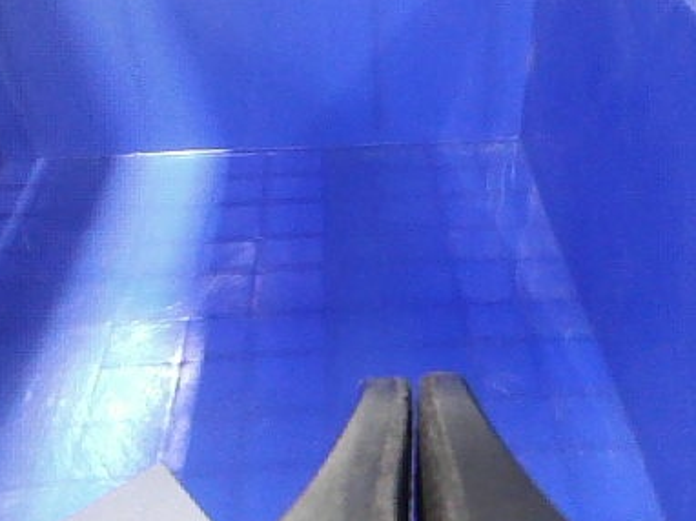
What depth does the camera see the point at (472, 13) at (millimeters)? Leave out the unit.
495

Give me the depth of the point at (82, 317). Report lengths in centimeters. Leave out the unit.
43.0

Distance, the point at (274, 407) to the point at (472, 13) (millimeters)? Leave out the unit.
253

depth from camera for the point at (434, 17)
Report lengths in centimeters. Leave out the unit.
49.7

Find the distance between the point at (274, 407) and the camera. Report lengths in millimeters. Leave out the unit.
376

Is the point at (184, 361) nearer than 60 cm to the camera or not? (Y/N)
Y

